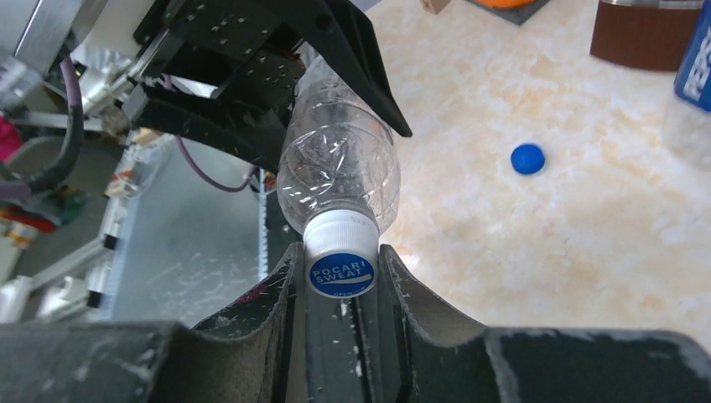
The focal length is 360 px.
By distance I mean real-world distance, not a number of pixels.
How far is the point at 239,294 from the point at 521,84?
0.432 metres

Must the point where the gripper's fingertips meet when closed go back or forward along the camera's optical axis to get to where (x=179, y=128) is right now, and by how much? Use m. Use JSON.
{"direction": "forward", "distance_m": 0.039}

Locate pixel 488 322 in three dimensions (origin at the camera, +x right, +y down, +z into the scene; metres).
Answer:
(0.116, 0.103, 0.315)

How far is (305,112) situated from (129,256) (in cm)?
65.3

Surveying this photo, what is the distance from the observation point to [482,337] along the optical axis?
0.123 ft

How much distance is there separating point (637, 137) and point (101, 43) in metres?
0.394

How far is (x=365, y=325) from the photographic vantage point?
37.7cm

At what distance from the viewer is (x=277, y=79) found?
22.5cm

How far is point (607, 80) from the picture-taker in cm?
35.5

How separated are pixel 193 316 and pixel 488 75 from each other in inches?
19.89

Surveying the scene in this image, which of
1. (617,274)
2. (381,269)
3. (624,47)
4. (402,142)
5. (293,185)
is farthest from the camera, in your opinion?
(402,142)

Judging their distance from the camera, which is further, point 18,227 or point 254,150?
point 18,227

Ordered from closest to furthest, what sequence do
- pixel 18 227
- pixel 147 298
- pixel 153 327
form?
1. pixel 153 327
2. pixel 147 298
3. pixel 18 227

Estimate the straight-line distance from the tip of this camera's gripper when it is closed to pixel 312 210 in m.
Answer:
0.024

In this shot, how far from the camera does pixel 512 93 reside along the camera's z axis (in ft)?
1.333

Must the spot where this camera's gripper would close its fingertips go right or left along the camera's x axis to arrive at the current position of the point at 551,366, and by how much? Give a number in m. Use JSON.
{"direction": "right", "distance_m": 0.021}

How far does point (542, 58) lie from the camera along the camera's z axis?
0.406 meters

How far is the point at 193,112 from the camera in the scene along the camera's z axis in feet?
0.607

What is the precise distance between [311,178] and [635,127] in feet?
1.054

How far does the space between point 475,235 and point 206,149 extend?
562mm

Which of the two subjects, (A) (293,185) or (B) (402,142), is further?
(B) (402,142)

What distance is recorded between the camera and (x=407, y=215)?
407 mm

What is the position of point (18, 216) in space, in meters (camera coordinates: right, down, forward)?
(-3.015, 0.108, 3.207)

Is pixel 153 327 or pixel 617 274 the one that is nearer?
pixel 153 327

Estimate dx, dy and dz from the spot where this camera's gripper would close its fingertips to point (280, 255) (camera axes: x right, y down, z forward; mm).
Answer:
(-94, 46, 322)

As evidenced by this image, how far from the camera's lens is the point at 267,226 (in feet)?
1.683

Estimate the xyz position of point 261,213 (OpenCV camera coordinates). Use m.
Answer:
(-0.139, 0.014, 0.533)
